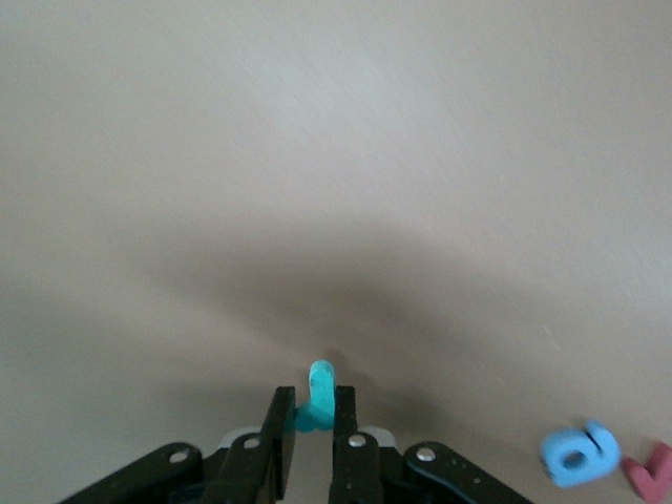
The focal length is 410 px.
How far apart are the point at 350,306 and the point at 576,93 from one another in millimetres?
132

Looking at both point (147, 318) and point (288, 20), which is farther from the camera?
point (147, 318)

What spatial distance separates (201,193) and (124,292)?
0.06 meters

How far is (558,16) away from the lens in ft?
0.54

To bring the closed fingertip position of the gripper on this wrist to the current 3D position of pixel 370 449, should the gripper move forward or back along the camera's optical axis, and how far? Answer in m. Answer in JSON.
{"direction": "back", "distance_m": 0.051}

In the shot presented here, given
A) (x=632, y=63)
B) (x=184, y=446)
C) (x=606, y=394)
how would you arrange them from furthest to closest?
1. (x=606, y=394)
2. (x=632, y=63)
3. (x=184, y=446)

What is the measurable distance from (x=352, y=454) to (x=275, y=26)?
163 mm

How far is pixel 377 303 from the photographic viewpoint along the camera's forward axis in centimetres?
18.6

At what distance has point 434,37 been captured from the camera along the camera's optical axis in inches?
6.56

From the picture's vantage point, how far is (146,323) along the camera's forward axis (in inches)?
7.52

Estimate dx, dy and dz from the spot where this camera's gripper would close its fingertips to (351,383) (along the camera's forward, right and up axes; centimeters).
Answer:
(2.9, 1.6, 0.2)

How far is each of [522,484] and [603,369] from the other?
0.07 meters

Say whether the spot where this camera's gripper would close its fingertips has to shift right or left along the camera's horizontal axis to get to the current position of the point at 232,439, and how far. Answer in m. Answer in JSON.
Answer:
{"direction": "left", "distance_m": 0.024}

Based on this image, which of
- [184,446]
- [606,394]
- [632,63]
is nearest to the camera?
[184,446]

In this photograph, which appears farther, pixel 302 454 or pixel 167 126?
pixel 302 454

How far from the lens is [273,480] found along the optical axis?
12.1 centimetres

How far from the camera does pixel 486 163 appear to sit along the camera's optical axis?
0.572ft

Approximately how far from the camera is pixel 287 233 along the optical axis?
0.597 feet

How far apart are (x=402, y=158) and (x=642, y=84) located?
4.05 inches

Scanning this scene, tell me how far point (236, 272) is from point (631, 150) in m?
0.18

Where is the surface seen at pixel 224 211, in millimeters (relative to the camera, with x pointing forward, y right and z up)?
(181, -51, 20)

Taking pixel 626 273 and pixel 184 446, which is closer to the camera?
pixel 184 446

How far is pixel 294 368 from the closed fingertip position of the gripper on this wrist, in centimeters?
3.2

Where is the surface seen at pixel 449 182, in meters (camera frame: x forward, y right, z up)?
(0.176, 0.048, 0.032)

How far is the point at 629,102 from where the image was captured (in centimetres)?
16.9

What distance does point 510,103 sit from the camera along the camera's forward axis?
0.17 metres

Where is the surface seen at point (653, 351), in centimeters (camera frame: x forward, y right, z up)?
(18.6, 14.5, -4.4)
